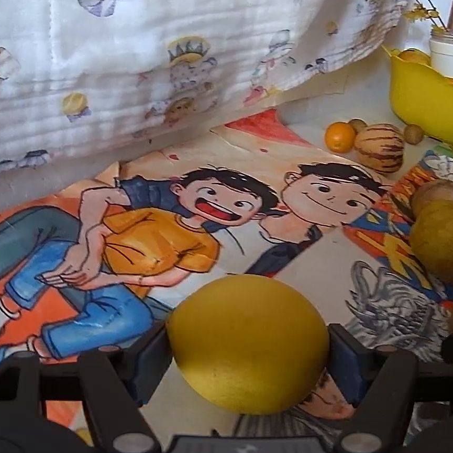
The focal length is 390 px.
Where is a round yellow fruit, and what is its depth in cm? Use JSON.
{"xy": [248, 344], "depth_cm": 12.7}
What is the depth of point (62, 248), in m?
0.212
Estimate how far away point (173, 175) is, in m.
0.301
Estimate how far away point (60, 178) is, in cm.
25.1
